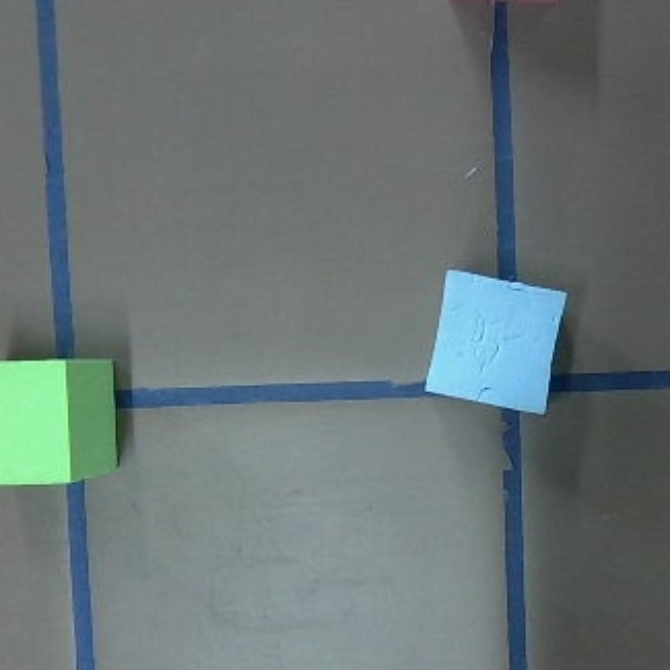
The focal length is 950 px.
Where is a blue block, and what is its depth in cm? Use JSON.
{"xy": [495, 345], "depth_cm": 46.2}
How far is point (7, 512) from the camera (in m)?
0.529
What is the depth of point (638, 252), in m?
0.514
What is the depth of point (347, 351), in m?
0.520
